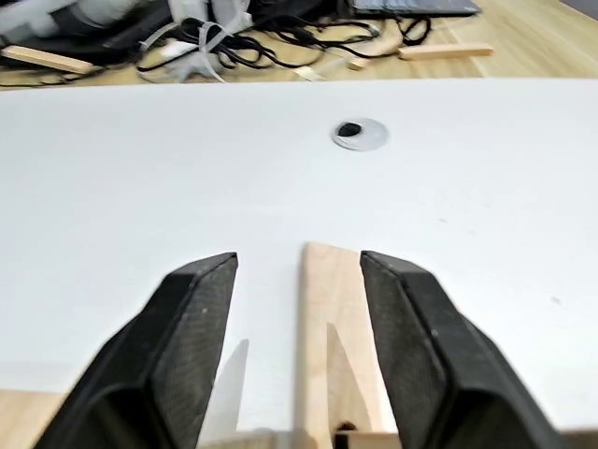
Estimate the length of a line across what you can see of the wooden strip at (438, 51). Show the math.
Real span ≈ 13.9 cm
Edge pixels: (400, 54), (491, 48)
Span in the image = √((491 - 400)² + (54 - 48)²) = 91 px
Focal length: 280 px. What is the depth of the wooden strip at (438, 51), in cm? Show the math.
Depth = focal length · real span / span in the image = 280 · 13.9 / 91 = 42.8 cm
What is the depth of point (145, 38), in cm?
49.7
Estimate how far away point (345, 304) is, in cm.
17.9
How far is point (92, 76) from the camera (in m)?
0.44
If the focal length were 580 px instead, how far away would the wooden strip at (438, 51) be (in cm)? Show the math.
Depth = focal length · real span / span in the image = 580 · 13.9 / 91 = 88.6 cm
